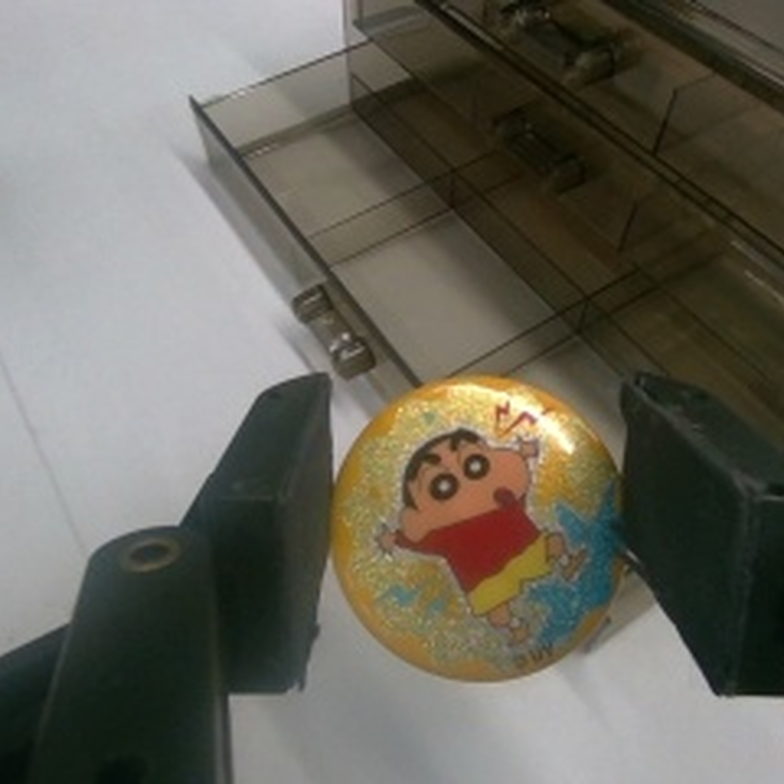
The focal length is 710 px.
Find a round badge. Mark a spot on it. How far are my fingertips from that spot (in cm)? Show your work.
Where the fingertips would meet: at (473, 432), depth ≈ 11.2 cm
Round badge: at (478, 481), depth ≈ 8.7 cm
Ahead = object depth - fingertip depth = 8.7 - 11.2 = -2.5 cm
Right of the fingertips ≈ -0.1 cm
Down from the fingertips ≈ 0.5 cm
Distance = √(ahead² + right² + down²) = √((-2.5)² + (-0.1)² + 0.5²) = 2.6 cm
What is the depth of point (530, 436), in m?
0.088
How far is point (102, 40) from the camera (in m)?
0.329
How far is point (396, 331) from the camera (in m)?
0.236
